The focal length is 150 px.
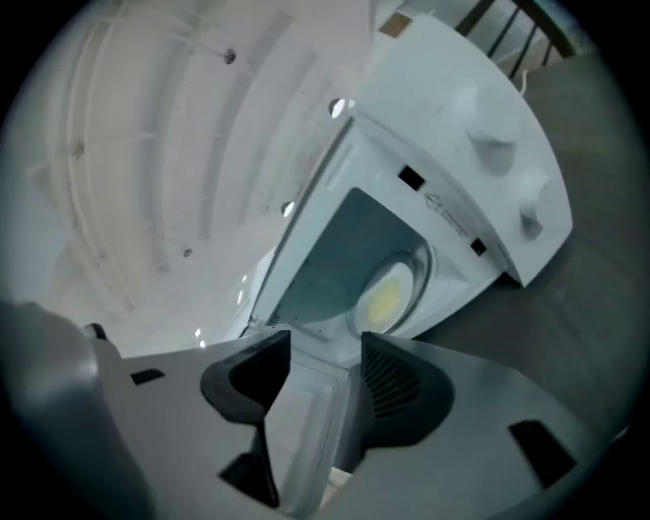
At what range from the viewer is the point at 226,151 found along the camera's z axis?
2.669m

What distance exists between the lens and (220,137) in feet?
7.649

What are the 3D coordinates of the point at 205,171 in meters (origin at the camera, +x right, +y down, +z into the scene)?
(-2.559, -1.888, 2.533)

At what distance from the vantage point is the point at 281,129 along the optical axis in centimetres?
355.1

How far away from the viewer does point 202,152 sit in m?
2.189

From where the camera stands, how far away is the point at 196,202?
278.3 centimetres

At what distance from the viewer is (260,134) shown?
10.268 feet

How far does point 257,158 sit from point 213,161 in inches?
53.80

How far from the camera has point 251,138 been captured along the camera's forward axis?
3001 millimetres

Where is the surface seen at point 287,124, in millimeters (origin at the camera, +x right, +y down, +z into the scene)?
(-1076, -3917, 3552)

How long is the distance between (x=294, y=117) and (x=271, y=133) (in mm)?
922

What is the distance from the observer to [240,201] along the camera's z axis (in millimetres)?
4061
